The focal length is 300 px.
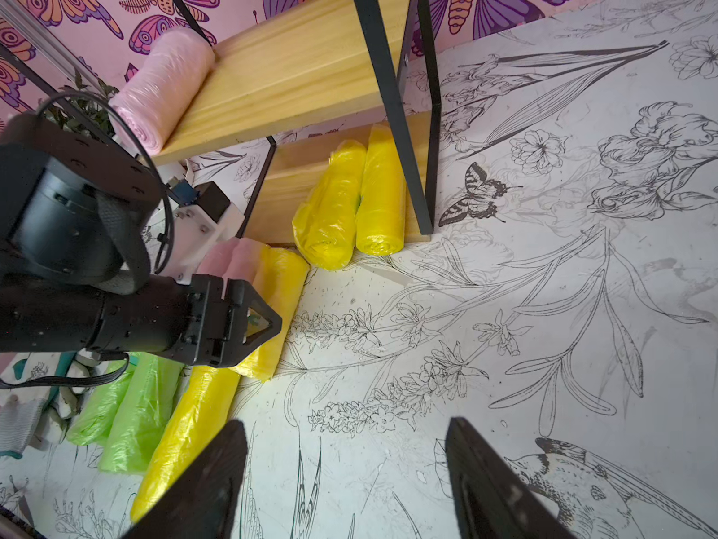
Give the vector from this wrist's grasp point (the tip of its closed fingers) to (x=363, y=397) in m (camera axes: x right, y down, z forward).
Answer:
(0.007, 0.064, 0.194)

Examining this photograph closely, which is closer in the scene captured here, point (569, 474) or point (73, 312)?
point (73, 312)

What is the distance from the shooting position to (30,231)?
13.9 cm

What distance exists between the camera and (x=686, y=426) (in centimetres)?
21.1

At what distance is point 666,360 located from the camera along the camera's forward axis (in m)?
0.23

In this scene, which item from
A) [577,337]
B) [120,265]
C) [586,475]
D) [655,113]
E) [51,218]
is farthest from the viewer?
[655,113]

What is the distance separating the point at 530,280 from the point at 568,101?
0.23m

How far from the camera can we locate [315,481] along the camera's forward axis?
0.890ft

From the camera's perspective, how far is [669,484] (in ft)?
0.66

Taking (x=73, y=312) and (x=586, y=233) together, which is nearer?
(x=73, y=312)

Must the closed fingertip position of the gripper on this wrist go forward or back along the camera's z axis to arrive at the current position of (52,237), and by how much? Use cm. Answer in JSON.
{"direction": "forward", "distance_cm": 4.6}

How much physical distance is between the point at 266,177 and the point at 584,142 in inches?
16.85

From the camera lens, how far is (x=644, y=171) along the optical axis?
29.7 cm

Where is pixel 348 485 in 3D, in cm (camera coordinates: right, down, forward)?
(-0.9, 17.2, 26.1)

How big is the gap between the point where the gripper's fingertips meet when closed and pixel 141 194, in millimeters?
157

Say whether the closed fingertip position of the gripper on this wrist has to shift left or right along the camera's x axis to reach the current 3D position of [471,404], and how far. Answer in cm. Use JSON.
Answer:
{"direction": "right", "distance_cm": 9.7}

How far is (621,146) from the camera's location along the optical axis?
0.32 meters

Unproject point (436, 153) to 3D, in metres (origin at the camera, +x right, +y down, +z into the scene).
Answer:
(0.097, -0.137, 0.386)

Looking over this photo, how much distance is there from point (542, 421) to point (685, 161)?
0.850 ft

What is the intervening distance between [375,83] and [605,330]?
9.83 inches

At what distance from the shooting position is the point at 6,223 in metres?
0.14

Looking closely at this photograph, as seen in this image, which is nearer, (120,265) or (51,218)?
(51,218)

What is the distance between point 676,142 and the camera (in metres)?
0.30

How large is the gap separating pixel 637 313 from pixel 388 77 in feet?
0.83

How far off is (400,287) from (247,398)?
0.672 ft

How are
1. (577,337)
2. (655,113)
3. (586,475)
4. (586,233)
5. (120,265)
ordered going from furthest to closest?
(655,113) → (586,233) → (577,337) → (586,475) → (120,265)

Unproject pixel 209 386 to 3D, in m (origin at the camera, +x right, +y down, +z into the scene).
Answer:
(-0.156, 0.114, 0.310)
